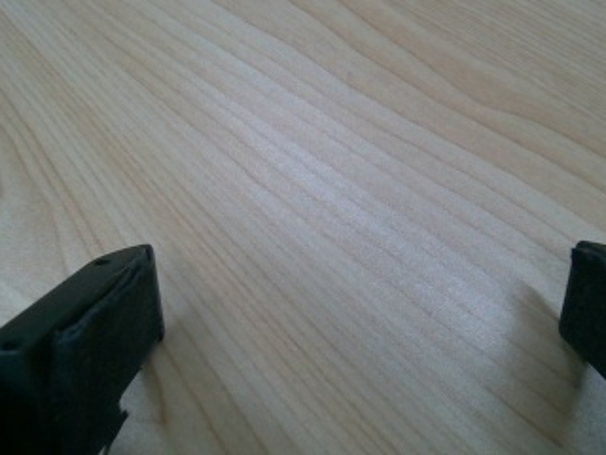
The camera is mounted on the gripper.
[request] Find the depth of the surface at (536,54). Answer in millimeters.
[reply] 136 mm from the camera.
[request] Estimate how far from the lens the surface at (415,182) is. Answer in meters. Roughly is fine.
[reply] Roughly 0.11 m from the viewpoint.
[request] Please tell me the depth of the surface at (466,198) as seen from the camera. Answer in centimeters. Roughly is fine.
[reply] 11 cm, roughly.
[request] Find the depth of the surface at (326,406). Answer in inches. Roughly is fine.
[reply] Around 4 in.
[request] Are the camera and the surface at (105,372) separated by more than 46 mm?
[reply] Yep
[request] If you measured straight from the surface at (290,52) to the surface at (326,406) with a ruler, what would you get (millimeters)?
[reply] Roughly 111 mm in a straight line.
